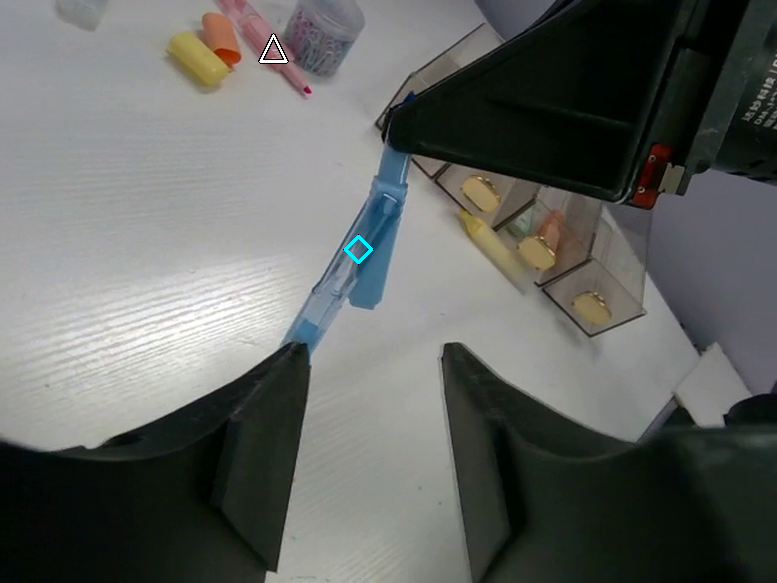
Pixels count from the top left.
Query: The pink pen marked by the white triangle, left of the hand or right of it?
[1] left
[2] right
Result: [1]
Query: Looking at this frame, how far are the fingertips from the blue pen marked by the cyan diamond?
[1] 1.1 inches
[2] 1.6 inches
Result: [2]
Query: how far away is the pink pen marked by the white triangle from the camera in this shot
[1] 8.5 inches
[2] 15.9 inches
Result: [2]
